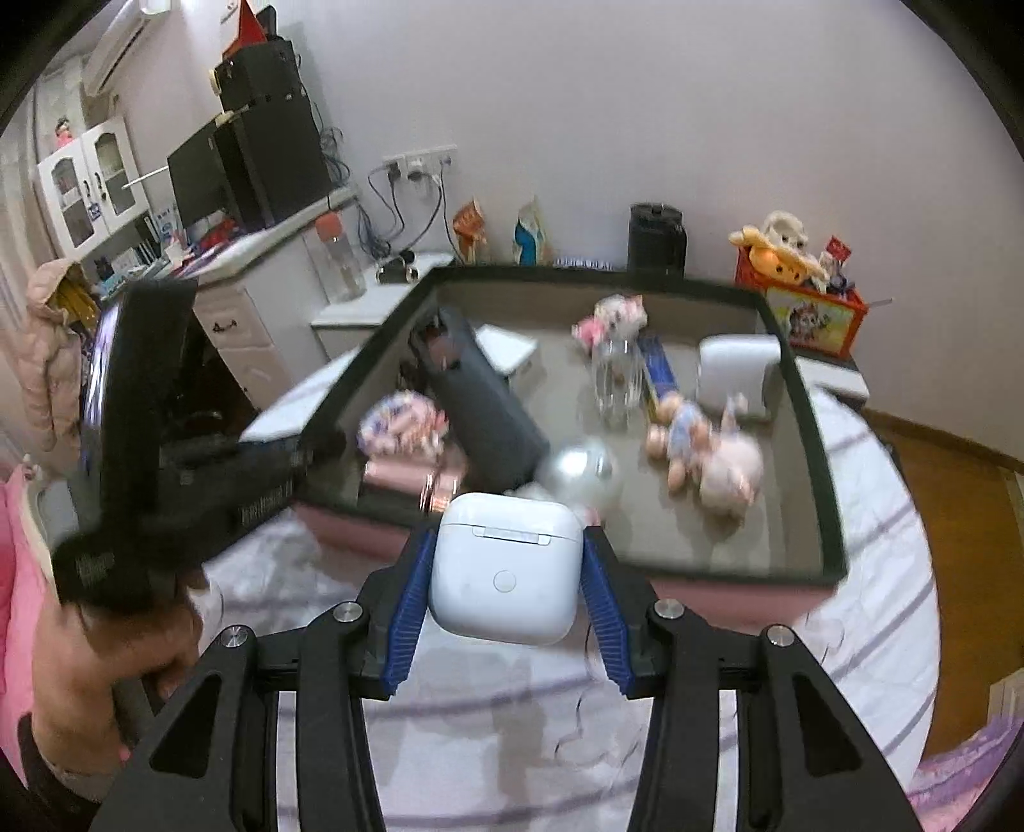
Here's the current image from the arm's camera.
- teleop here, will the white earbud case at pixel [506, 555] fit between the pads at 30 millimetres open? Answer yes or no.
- No.
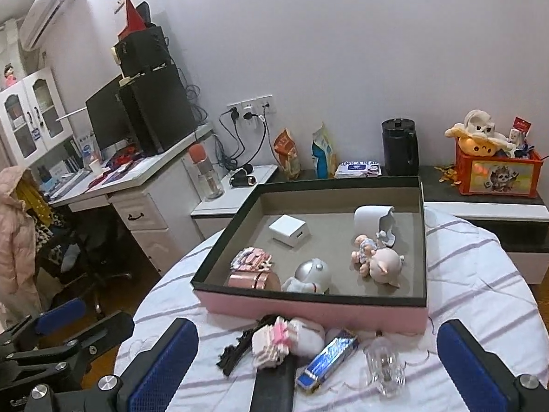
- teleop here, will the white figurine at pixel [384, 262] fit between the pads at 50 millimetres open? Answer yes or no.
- Yes.
